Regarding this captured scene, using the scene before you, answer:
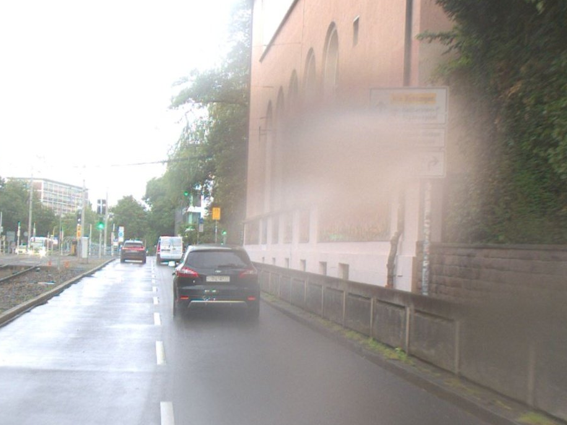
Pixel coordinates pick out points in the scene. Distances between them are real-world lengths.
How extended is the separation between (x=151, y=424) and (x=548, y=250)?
7533 mm

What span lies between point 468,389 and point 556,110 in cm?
556

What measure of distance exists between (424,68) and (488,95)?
463cm

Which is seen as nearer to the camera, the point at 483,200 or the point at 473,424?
the point at 473,424

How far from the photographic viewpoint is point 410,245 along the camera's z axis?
2131 centimetres

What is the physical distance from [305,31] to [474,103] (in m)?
20.1

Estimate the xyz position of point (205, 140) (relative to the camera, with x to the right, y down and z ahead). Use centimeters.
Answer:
(-607, -537, 7805)

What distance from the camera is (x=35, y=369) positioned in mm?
11701

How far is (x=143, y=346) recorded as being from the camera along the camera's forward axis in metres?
14.7

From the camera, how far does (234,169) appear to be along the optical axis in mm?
66646

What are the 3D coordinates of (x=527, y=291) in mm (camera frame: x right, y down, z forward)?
(3519, 1096, 14607)

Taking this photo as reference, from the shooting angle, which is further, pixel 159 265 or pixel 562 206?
pixel 159 265

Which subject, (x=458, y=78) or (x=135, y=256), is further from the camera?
(x=135, y=256)

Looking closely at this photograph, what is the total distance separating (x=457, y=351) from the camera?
11271 millimetres

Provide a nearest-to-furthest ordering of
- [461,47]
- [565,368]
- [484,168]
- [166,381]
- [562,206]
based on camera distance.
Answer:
1. [565,368]
2. [166,381]
3. [562,206]
4. [484,168]
5. [461,47]

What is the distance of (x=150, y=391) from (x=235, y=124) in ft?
174

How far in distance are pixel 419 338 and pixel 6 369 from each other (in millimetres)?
5156

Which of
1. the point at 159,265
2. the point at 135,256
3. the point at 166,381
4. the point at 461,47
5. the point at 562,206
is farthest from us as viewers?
the point at 135,256

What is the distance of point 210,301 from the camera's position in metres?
19.4

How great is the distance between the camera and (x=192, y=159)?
247 ft

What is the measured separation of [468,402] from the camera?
32.1 feet

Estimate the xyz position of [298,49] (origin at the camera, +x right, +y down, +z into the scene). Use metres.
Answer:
(0.58, -6.08, 39.36)

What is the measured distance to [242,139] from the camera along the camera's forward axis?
66143 millimetres
